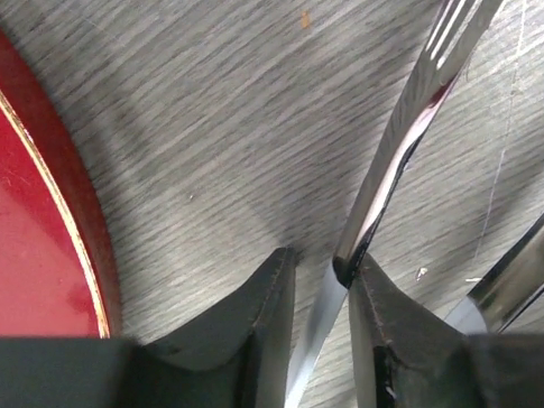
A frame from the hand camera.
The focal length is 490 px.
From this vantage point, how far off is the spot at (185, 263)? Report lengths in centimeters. About 16cm.
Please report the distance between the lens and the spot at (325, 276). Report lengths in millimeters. About 151mm.
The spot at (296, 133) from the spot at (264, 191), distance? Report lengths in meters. About 0.02m.
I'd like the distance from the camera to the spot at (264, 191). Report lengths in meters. About 0.14m.
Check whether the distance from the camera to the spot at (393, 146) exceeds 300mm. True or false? False.
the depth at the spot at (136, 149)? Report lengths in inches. About 6in.
